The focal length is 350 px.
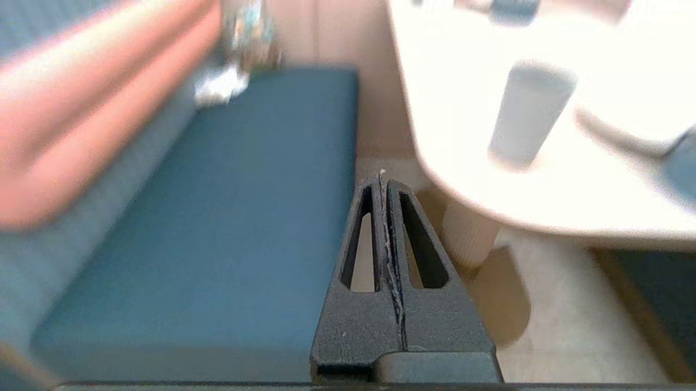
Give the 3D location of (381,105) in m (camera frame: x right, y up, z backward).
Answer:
(0.149, 0.445, -1.650)

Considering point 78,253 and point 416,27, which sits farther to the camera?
point 416,27

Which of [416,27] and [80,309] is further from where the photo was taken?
[416,27]

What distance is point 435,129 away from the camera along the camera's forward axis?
0.509 metres

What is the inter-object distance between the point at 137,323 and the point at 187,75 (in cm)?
72.0

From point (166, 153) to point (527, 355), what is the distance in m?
1.210

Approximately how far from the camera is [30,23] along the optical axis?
23.16 inches

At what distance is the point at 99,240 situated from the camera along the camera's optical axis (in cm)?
69.2

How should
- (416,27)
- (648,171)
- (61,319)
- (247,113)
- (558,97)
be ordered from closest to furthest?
(558,97), (648,171), (61,319), (416,27), (247,113)

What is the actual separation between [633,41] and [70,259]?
36.64 inches

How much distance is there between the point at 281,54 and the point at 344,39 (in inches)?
10.31

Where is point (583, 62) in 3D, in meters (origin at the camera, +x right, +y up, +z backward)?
(0.488, 0.290, -0.739)

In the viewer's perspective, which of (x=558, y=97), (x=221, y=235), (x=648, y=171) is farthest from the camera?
(x=221, y=235)

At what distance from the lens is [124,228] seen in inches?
28.55

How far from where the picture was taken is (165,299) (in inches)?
23.71

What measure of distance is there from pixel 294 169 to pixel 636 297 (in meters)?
1.181

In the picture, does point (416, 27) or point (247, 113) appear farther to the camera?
point (247, 113)

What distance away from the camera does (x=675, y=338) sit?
40.17 inches

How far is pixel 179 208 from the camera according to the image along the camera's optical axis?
77.3 cm

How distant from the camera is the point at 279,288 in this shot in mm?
626

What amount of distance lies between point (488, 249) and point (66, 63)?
1.134 m

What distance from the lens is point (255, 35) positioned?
1.322 meters

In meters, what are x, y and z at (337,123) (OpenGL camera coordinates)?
(-0.036, 0.233, -1.064)
